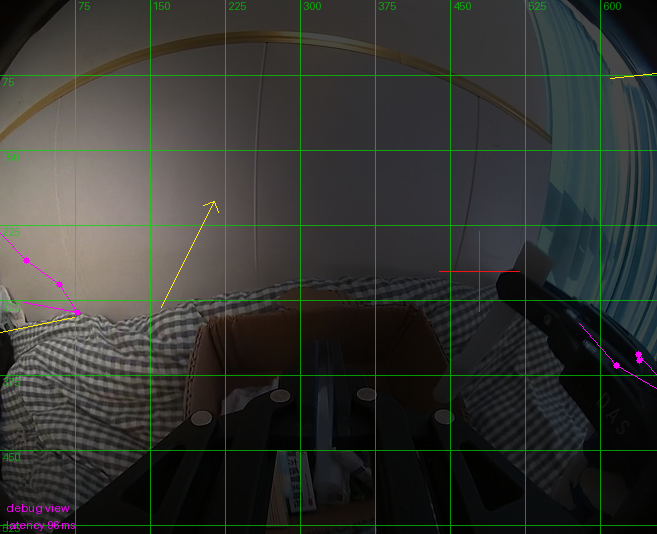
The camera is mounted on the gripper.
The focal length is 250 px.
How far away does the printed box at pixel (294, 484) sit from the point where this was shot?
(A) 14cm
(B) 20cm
(B) 20cm
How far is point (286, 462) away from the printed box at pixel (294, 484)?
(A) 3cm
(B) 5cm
(A) 3cm
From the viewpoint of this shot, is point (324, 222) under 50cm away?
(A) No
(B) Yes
(B) Yes
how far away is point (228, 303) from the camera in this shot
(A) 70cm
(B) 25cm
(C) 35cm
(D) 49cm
(C) 35cm
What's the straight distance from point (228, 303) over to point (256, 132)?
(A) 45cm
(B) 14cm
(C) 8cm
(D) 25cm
(D) 25cm
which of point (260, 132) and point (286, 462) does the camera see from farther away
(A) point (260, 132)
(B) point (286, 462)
(A) point (260, 132)
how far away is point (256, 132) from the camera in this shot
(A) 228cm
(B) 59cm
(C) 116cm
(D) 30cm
(D) 30cm
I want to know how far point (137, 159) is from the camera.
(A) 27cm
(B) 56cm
(A) 27cm
